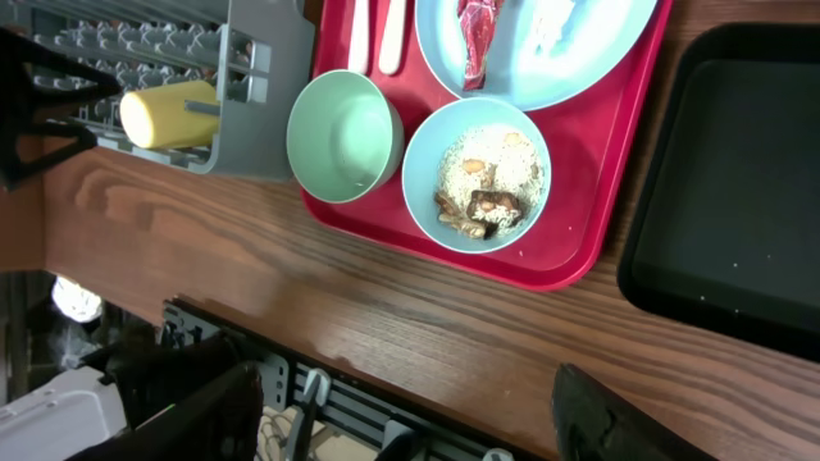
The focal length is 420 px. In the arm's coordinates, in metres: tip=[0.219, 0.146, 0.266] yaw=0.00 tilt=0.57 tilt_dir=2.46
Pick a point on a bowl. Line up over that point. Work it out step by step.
Bowl: at (470, 113)
Spot straight below the gripper: (556, 247)
Gap right in the picture ~ -0.066 m
Gap up in the picture ~ 0.109 m
Picture right, in the arm's axes = (cos(yaw), sin(yaw)) = (cos(0.00), sin(0.00)) = (1.000, 0.000)
Picture up, in the arm's axes = (-sin(yaw), cos(yaw)) = (0.000, 1.000)
Move = gap right * picture right + gap up * picture up = -0.066 * (1.000, 0.000) + 0.109 * (0.000, 1.000) = (-0.066, 0.109) m
Goal = tip + move = (0.219, 0.146) + (-0.066, 0.109) = (0.153, 0.255) m
Length of the move = sqrt((-0.066)**2 + 0.109**2) = 0.127 m
Lined up already (within 0.02 m)? 0.127 >= 0.02, so no
